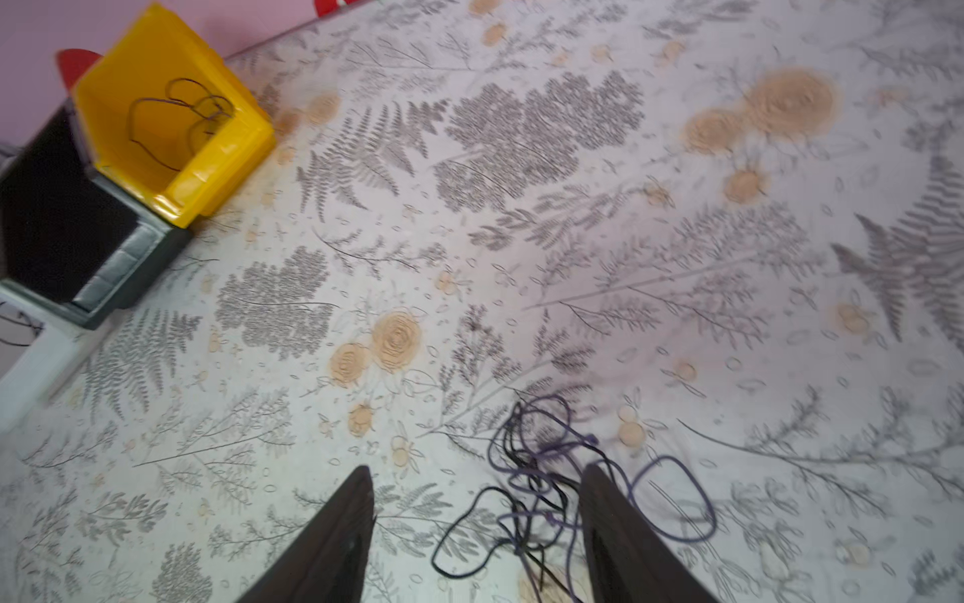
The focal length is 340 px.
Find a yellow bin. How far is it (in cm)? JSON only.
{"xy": [178, 132], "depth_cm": 39.3}
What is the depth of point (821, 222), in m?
0.18
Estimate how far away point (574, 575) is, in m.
0.17
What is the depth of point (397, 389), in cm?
23.0
